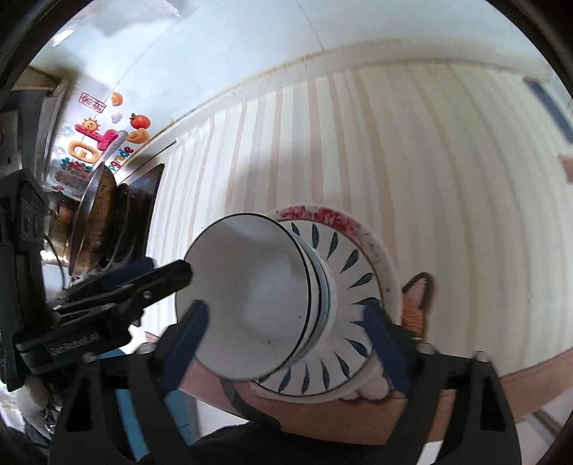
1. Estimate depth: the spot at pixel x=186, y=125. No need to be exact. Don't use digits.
forty-three centimetres
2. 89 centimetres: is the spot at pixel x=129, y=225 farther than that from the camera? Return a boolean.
false
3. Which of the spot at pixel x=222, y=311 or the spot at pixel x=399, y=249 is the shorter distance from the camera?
the spot at pixel x=222, y=311
